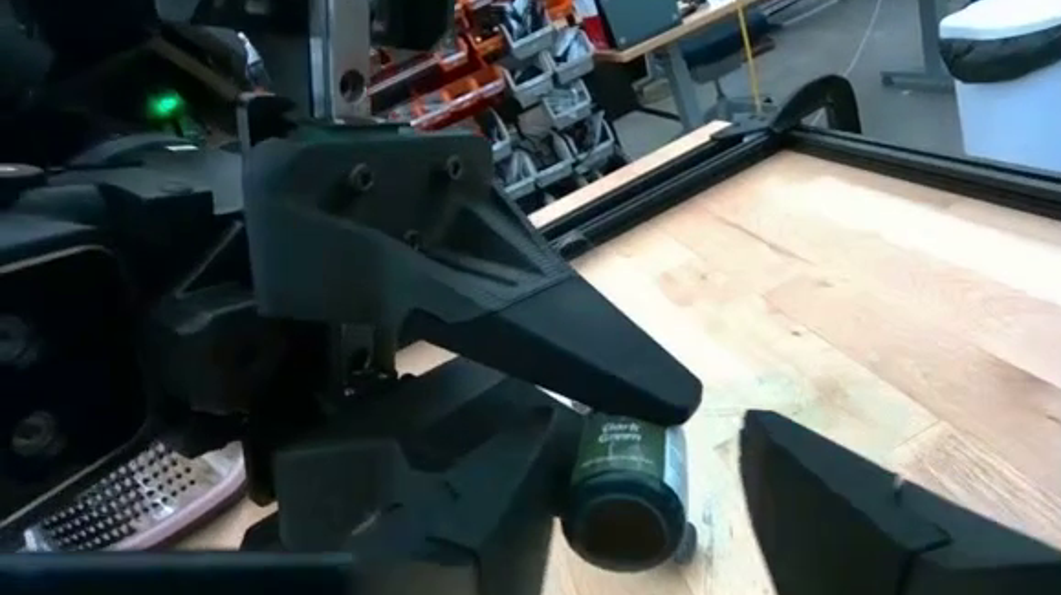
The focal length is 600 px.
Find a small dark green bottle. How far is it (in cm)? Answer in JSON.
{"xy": [622, 487], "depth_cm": 8.2}
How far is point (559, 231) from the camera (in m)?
0.61
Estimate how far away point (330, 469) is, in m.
0.12
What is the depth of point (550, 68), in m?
1.87
